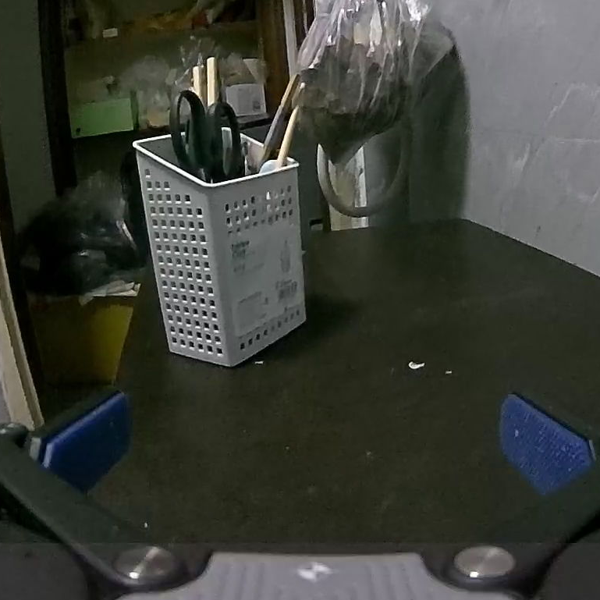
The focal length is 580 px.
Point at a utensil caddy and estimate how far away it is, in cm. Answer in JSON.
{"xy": [225, 260], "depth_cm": 40.6}
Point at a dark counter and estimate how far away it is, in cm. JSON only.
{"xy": [464, 376], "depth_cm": 38.6}
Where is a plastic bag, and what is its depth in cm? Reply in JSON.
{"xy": [370, 65], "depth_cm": 73.6}
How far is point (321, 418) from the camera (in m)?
0.349
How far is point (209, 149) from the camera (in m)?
0.413
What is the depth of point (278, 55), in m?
2.116
